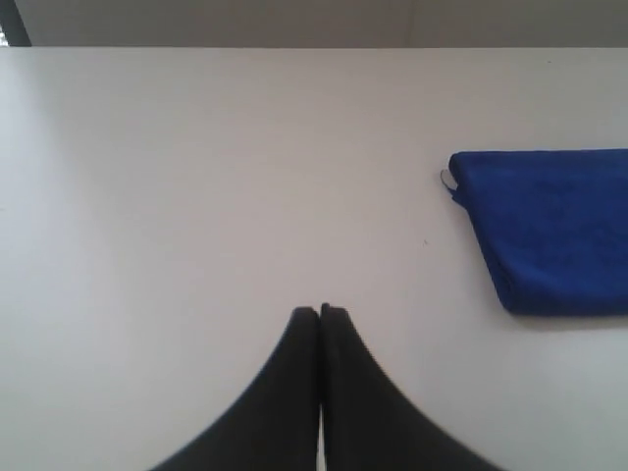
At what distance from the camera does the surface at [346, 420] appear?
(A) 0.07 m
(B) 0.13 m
(A) 0.07 m
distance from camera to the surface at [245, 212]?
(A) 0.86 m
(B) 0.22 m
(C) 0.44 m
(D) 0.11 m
(C) 0.44 m
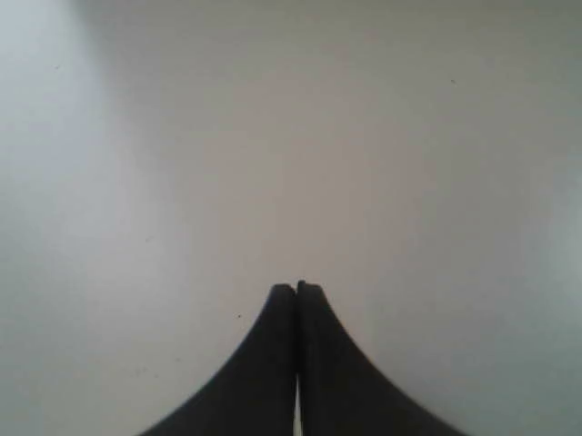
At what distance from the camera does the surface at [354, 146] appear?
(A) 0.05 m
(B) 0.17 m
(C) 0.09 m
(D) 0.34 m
(D) 0.34 m
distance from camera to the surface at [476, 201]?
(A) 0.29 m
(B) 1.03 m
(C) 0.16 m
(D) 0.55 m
(A) 0.29 m
